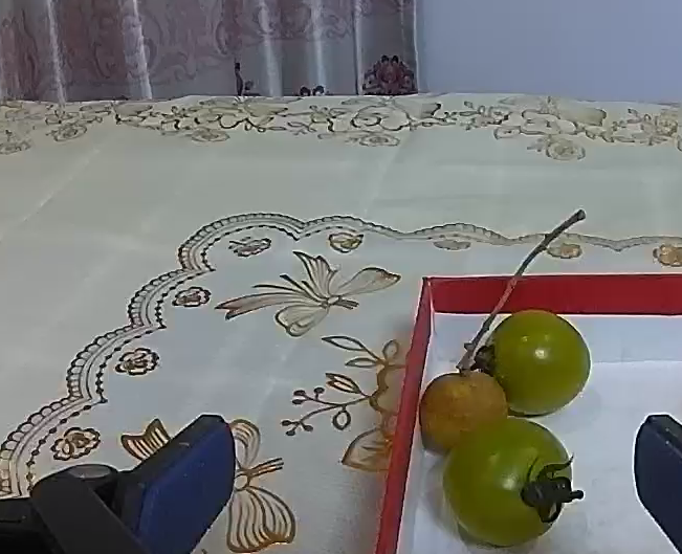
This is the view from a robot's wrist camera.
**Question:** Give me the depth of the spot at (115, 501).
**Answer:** The spot at (115, 501) sits about 10.4 cm away.

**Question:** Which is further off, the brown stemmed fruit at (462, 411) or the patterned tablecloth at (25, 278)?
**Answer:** It would be the patterned tablecloth.

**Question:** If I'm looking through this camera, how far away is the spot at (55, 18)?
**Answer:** Around 90.5 cm.

